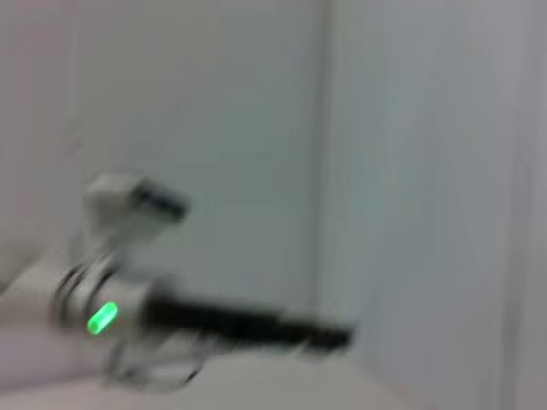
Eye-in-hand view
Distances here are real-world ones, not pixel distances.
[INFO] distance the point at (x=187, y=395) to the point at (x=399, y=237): 340 millimeters
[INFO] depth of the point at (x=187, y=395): 677 millimeters
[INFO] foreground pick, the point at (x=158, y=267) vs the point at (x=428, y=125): the point at (x=428, y=125)
